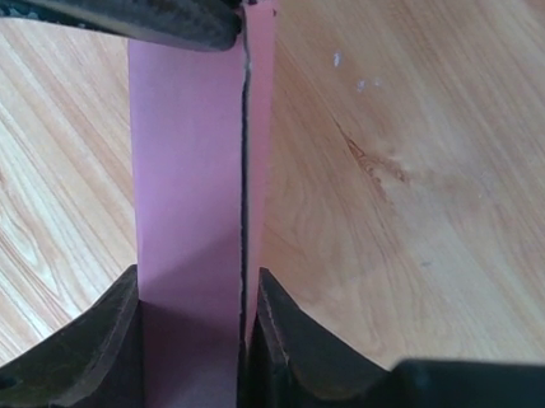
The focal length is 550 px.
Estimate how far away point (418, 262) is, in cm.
18.1
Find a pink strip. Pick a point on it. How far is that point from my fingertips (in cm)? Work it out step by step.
Where the fingertips would meet: at (173, 279), depth ~ 14.9 cm
Pink strip: at (187, 83), depth ~ 9.0 cm
Forward = object depth - fingertip depth = 9.0 - 14.9 = -5.9 cm
Right of the fingertips ~ 0.5 cm
Down from the fingertips ~ -3.9 cm
Total distance = sqrt(forward**2 + right**2 + down**2) = sqrt((-5.9)**2 + 0.5**2 + (-3.9)**2) = 7.1 cm
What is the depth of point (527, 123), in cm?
15.8
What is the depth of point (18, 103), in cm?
19.5
